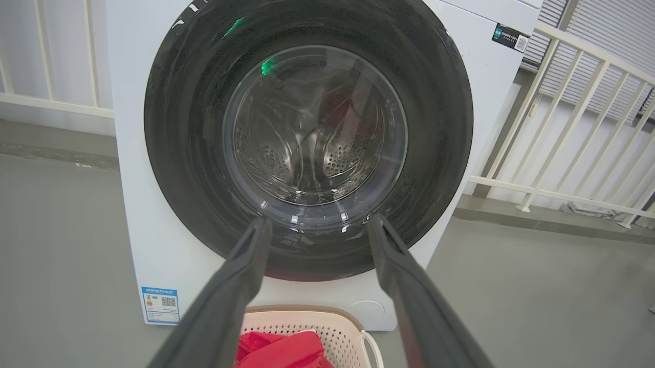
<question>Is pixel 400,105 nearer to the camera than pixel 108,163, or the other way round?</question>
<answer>pixel 400,105</answer>
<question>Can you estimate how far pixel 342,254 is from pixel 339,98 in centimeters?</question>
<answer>25.0 cm</answer>
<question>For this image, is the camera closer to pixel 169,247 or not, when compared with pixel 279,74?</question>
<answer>no</answer>
